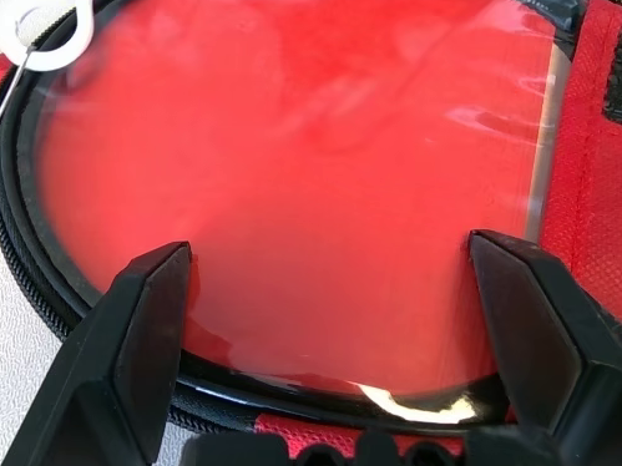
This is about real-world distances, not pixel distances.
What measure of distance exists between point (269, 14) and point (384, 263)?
0.10 metres

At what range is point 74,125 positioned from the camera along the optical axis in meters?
0.15

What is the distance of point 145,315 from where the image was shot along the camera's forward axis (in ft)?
0.29

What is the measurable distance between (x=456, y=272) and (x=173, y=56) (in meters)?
0.12

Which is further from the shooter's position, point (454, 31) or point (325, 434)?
point (454, 31)

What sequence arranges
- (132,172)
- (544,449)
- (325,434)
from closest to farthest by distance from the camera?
(544,449) < (325,434) < (132,172)

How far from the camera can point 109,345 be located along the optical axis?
0.08 metres

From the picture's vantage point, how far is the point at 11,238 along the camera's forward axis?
12.9cm

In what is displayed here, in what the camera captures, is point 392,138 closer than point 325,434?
No

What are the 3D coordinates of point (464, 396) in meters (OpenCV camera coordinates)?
(0.034, 0.037, 0.111)

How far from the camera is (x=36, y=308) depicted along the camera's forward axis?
12.2 cm

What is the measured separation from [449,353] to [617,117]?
3.54 inches

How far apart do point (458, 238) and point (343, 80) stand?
2.54 inches

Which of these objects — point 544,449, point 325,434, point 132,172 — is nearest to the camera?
point 544,449

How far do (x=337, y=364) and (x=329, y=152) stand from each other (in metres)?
0.06

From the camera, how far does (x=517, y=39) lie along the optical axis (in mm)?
167

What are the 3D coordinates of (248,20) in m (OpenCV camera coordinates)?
(-0.022, -0.075, 0.173)

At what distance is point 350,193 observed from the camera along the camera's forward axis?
139 mm

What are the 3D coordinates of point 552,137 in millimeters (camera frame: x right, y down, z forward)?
(71, -28, 147)

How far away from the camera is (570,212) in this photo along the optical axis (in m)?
0.13

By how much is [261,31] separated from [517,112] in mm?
89

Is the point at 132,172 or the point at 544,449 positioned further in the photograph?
the point at 132,172

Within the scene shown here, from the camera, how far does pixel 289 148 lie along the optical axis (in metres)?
0.15
